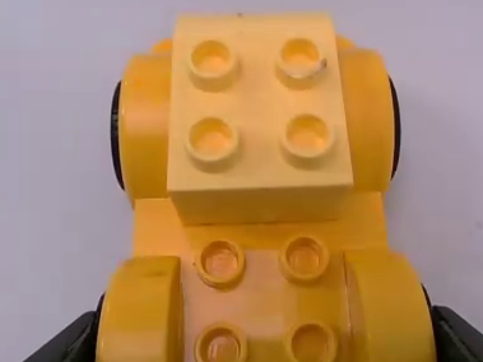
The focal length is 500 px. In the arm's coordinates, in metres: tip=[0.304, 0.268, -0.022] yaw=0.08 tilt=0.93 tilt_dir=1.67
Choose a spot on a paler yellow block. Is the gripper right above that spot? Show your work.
Paler yellow block: at (259, 119)
Going straight down, the gripper lands at: (268, 339)
Offset right in the image ≈ -0.001 m
Offset up in the image ≈ 0.034 m
Image right, in the arm's axes = (cos(yaw), sin(yaw)) = (cos(0.08), sin(0.08)) = (0.997, 0.080)
Image up, in the arm's axes = (-sin(yaw), cos(yaw)) = (-0.080, 0.997)
Move = offset right × image right + offset up × image up = -0.001 × (0.997, 0.080) + 0.034 × (-0.080, 0.997) = (-0.004, 0.034) m
New position = tip + move = (0.304, 0.268) + (-0.004, 0.034) = (0.300, 0.302) m
Length of the move = √((-0.004)² + 0.034²) = 0.034 m
Lined up (within 0.02 m)? 0.034 ≥ 0.02, so no
